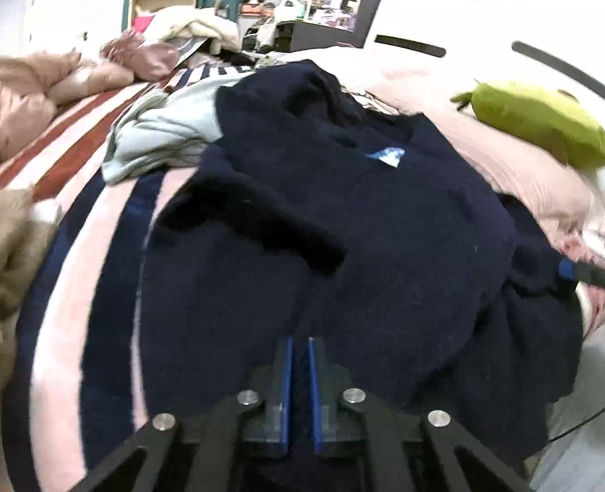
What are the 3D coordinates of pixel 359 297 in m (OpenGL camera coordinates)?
(0.032, -0.029, -0.153)

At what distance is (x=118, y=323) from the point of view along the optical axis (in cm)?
12.9

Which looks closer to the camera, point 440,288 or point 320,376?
point 320,376

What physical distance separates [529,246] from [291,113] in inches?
11.55

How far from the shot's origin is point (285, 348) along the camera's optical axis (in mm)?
108

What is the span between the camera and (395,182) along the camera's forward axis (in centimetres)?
23.5

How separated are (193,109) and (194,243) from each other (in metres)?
0.21

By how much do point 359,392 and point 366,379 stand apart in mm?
51

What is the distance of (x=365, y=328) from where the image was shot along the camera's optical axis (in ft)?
0.46

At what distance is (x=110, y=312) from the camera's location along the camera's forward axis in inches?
5.20

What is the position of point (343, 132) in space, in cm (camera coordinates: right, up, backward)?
(5.2, 14.6, -33.2)

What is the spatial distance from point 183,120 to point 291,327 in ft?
0.84

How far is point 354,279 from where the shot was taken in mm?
160

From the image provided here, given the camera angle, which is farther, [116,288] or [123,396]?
[116,288]

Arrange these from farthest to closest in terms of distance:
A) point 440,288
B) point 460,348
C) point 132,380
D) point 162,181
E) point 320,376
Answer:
1. point 162,181
2. point 440,288
3. point 460,348
4. point 132,380
5. point 320,376

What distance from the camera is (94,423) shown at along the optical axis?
0.08 metres

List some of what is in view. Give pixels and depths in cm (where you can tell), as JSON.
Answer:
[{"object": "crumpled pink duvet", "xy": [8, 98]}, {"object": "green plush toy", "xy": [538, 116]}, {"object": "navy blue sweater", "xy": [345, 210], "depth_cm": 19.6}, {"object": "light blue garment", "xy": [156, 133], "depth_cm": 25.4}]

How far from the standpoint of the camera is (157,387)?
4.01 inches
